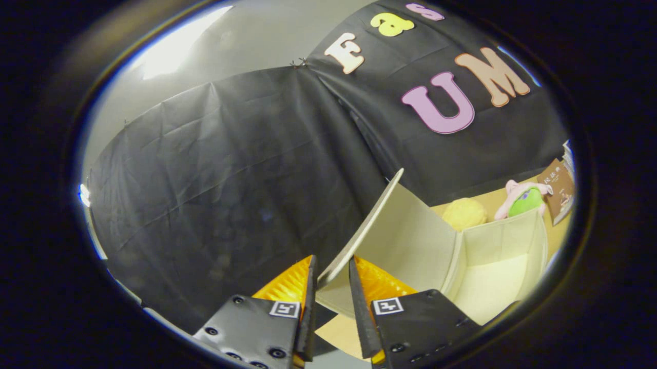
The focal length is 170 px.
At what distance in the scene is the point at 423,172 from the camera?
84.3 cm

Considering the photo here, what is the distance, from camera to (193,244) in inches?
16.37

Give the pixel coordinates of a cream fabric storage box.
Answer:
(493, 266)

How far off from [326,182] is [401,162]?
1.574 feet

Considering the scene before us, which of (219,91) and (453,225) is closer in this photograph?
(453,225)

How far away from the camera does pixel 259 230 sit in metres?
0.558

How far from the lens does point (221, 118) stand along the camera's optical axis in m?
0.597

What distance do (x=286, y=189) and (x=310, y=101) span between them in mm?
645

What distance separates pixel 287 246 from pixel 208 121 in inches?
28.90

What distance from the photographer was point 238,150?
0.605 m

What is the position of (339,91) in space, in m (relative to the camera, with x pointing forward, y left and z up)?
(0.941, -0.045, 0.765)

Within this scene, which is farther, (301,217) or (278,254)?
(301,217)

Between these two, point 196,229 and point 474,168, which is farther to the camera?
point 474,168

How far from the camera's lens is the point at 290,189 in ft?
2.183

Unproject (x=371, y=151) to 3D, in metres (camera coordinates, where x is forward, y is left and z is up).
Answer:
(0.957, -0.232, 0.270)

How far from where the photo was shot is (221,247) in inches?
18.45

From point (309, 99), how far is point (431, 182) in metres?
0.913

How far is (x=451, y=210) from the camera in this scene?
0.465m
